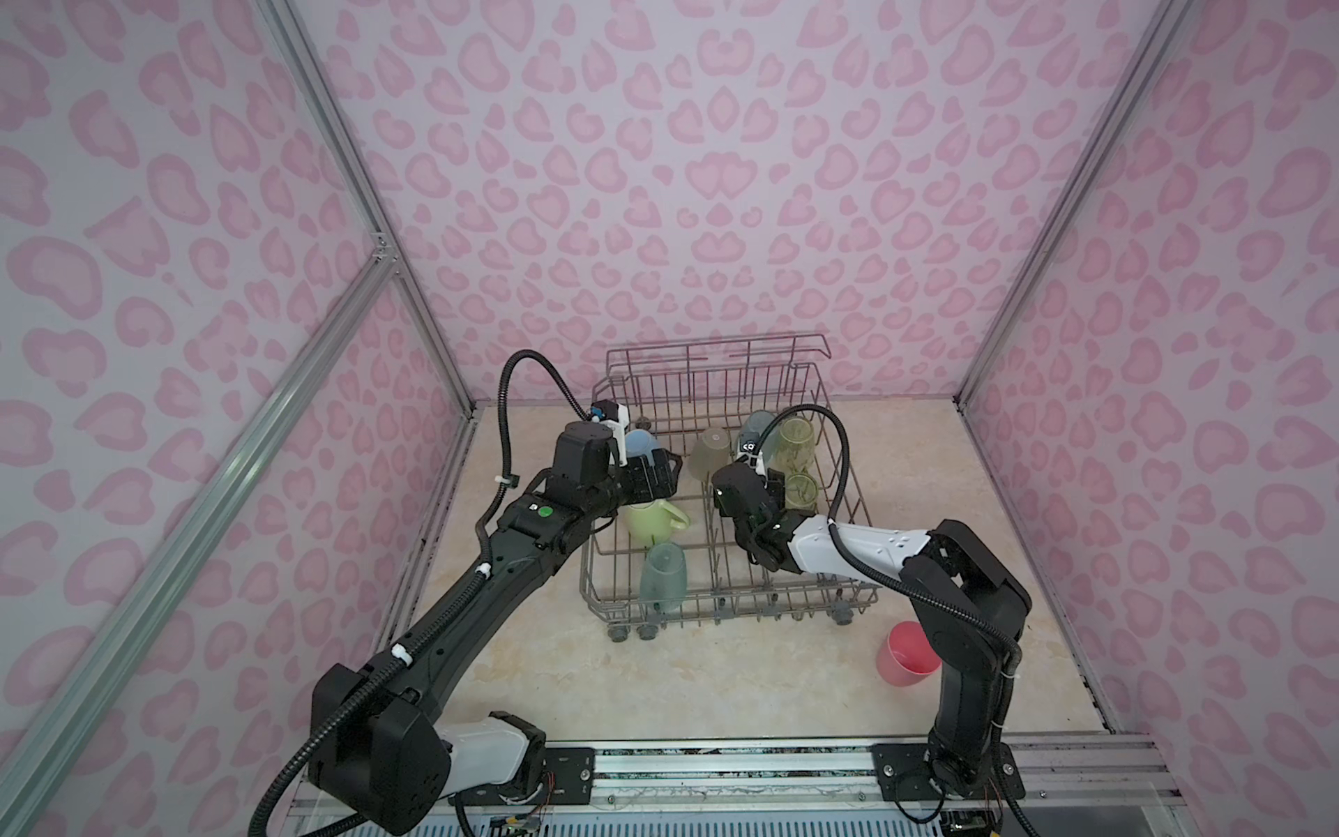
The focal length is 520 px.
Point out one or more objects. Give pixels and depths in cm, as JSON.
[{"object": "green transparent plastic cup", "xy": [796, 448], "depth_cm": 100.5}, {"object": "left aluminium frame strut", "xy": [183, 556], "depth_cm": 54.2}]
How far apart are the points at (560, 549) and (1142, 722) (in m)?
0.917
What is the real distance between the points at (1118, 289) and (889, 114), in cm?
45.7
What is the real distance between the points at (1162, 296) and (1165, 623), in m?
0.476
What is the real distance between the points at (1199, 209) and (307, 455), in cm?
129.9
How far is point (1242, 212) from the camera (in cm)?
64.9
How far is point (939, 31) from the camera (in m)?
0.743
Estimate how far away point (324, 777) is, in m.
0.421
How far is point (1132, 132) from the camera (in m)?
0.792
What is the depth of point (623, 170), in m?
0.880
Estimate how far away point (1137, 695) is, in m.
0.805
